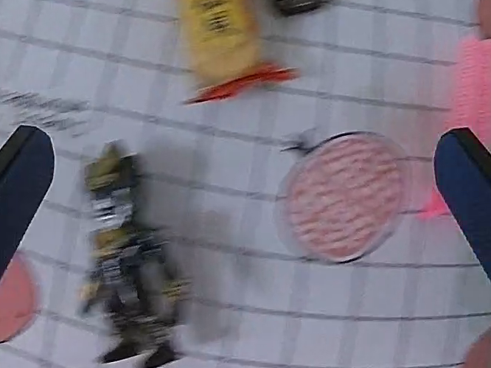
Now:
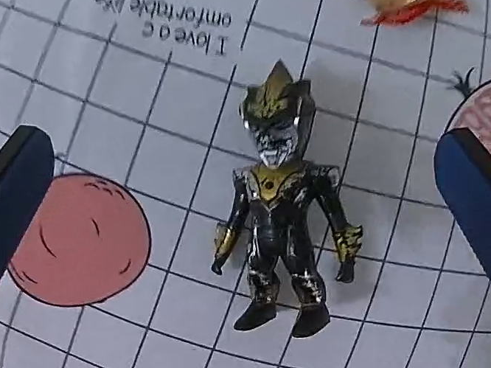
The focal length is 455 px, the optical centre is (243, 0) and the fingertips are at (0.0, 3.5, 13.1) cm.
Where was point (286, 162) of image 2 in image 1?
[123, 224]
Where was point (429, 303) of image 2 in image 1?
[285, 343]
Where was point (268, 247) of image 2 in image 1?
[121, 294]
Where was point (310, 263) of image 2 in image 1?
[152, 308]
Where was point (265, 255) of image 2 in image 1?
[120, 301]
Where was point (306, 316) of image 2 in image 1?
[158, 352]
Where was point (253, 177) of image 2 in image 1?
[99, 237]
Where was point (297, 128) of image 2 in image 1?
[130, 196]
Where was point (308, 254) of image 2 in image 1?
[149, 300]
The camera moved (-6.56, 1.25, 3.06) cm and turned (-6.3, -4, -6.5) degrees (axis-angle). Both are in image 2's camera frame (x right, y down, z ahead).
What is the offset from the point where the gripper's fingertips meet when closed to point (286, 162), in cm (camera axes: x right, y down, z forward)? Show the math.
In image 1: (123, 224)
Lens distortion: too large to triangulate
Depth ≈ 15.5 cm
Right of the camera ≈ 1.5 cm
Down from the camera ≈ 5.8 cm
From the fingertips = (right, down, depth) - fingertips = (1.5, 5.8, 15.5) - (0.0, 3.5, 13.1) = (1.5, 2.3, 2.4) cm
Between the fingers? no
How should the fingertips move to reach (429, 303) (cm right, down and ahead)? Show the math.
In image 1: (285, 343)
Lens distortion: too large to triangulate
Depth ≈ 15.3 cm
Right of the camera ≈ 8.1 cm
Down from the camera ≈ 13.2 cm
From the fingertips = (right, down, depth) - fingertips = (8.1, 13.2, 15.3) - (0.0, 3.5, 13.1) = (8.1, 9.7, 2.2) cm
Between the fingers? no
